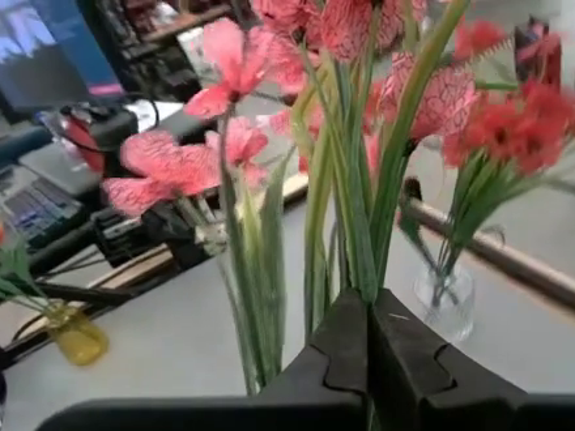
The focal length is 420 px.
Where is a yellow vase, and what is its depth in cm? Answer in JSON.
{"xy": [81, 341], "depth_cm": 69.6}
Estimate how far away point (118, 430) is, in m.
0.034
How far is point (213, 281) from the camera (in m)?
0.806
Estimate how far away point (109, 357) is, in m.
0.710
